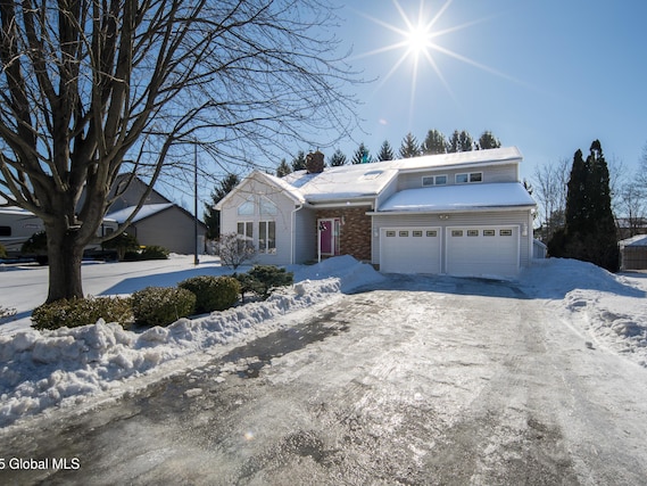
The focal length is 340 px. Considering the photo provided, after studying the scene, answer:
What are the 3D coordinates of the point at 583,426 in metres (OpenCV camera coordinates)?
(2.35, 1.65, 3.04)

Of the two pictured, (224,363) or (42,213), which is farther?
(42,213)

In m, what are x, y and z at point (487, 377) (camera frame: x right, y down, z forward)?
(2.00, 1.64, 4.13)

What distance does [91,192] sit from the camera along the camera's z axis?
20.4ft

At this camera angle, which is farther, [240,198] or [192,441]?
[240,198]

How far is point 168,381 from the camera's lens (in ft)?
13.0

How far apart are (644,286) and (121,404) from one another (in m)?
15.6

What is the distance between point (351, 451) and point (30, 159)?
689cm

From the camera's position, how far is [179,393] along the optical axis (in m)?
3.70

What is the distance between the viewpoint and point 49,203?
6227 millimetres

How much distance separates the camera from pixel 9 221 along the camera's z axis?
2267 centimetres

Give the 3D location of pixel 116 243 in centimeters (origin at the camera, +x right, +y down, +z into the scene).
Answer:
(-1253, 0, 2074)

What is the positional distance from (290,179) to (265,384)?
61.3 feet

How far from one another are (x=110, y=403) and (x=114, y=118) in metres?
4.65

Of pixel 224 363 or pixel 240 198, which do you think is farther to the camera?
pixel 240 198

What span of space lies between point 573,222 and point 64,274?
72.1 feet

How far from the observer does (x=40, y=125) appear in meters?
6.17

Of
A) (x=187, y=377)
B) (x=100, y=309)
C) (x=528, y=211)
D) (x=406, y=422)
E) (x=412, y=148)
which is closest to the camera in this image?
(x=406, y=422)

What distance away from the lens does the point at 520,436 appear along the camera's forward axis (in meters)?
2.88

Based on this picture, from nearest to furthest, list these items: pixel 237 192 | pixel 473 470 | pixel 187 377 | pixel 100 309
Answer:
pixel 473 470 → pixel 187 377 → pixel 100 309 → pixel 237 192

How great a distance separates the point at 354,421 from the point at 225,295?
478cm

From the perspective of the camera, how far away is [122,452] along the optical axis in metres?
2.69

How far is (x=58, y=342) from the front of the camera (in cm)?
398
